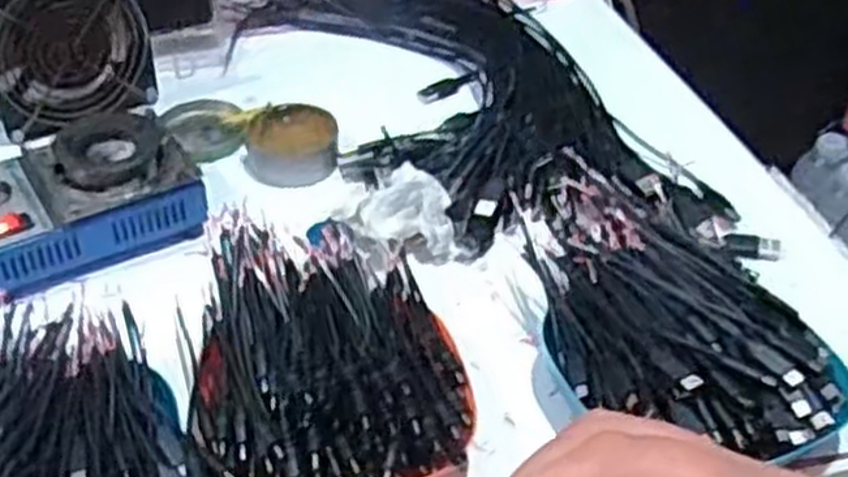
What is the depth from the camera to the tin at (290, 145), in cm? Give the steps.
Opposite edges: (244, 145), (337, 145)
True size across the line of sight ~ 6.5 cm
Size in pixels = 337 - 244 = 93 px
Focal length ~ 980 px
Depth = focal length * true size / size in pixels = 980 * 6.5 / 93 = 68.5 cm
